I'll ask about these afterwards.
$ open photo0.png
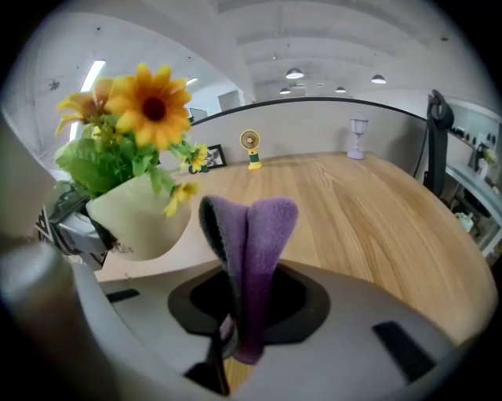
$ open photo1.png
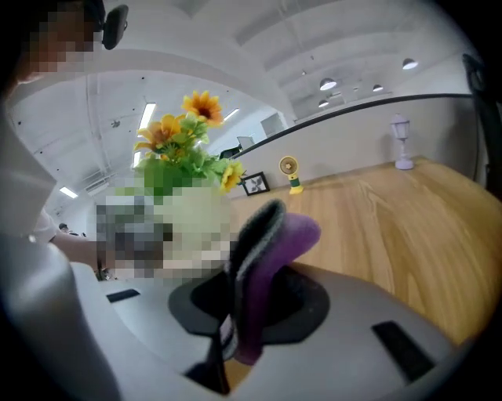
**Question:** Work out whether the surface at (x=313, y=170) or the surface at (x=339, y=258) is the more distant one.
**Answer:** The surface at (x=313, y=170).

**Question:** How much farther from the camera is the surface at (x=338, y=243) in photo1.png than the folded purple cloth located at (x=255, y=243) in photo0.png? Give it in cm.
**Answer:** 10.9 centimetres.

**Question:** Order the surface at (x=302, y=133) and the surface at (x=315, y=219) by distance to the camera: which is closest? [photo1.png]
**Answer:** The surface at (x=315, y=219).

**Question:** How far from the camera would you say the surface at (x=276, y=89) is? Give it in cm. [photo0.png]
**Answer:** 441.1 centimetres.

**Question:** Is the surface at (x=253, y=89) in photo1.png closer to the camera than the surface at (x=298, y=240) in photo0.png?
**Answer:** No.

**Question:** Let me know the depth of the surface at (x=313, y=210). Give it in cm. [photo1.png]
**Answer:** 30.7 centimetres.

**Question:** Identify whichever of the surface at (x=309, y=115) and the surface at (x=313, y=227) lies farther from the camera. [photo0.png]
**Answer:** The surface at (x=309, y=115).

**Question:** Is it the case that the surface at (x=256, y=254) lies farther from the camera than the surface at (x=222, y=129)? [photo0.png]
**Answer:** No.

